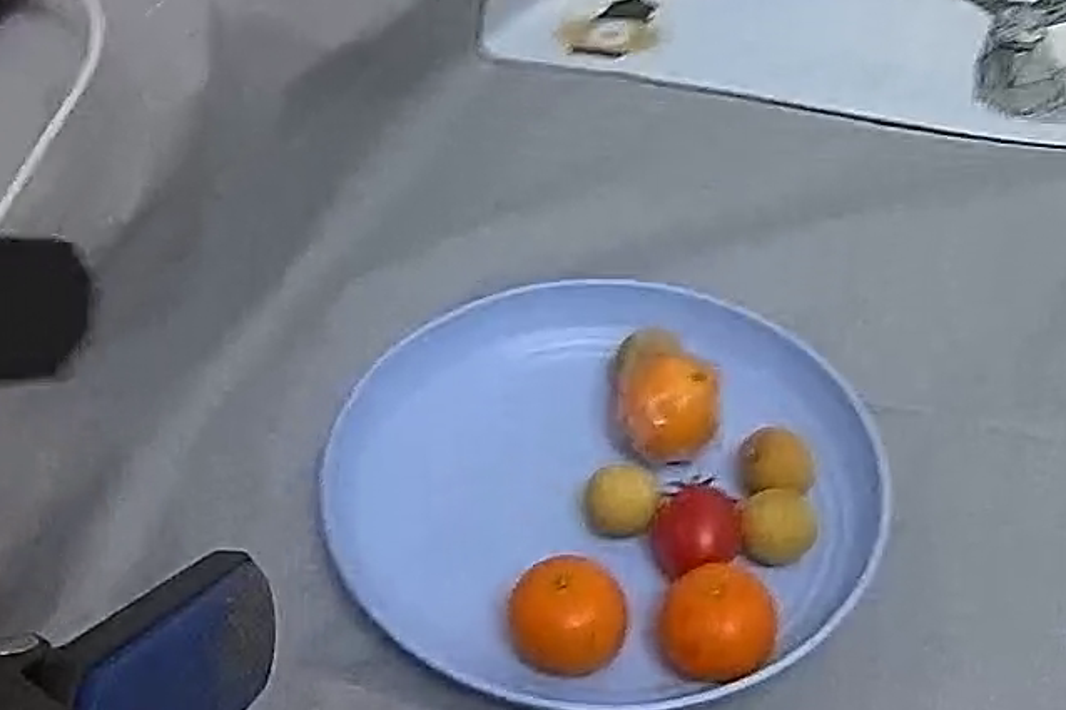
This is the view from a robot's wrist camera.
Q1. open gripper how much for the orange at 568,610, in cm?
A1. About 3.7 cm across.

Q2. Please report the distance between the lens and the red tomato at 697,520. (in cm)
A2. Estimated at 40.7 cm.

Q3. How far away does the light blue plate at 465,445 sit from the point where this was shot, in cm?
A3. It's roughly 45.2 cm from the lens.

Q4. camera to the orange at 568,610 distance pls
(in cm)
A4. Somewhere near 37.3 cm.

